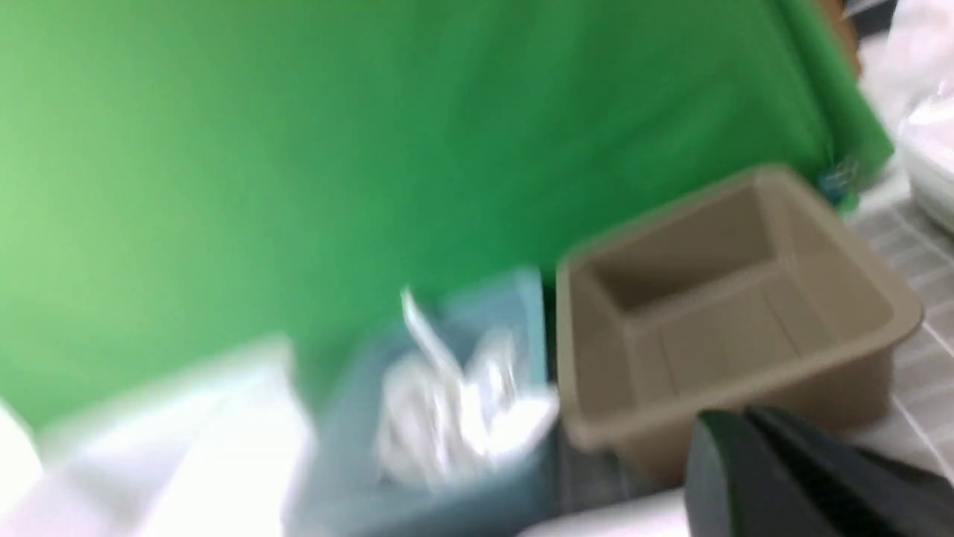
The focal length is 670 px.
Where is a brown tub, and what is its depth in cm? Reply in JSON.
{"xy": [716, 246], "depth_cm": 64.5}
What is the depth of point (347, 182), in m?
0.665
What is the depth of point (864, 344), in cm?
38.1
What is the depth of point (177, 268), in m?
0.731
